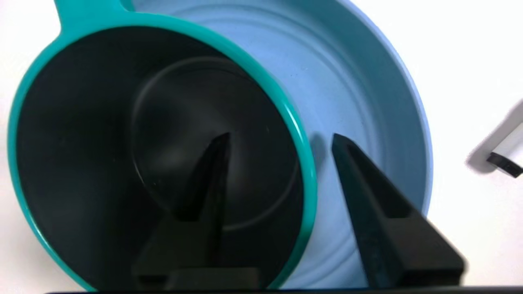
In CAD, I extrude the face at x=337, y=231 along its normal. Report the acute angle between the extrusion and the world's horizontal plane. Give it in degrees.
77
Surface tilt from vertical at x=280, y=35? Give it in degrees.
72
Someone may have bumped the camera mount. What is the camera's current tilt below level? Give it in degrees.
72
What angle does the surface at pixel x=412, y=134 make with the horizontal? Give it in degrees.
37
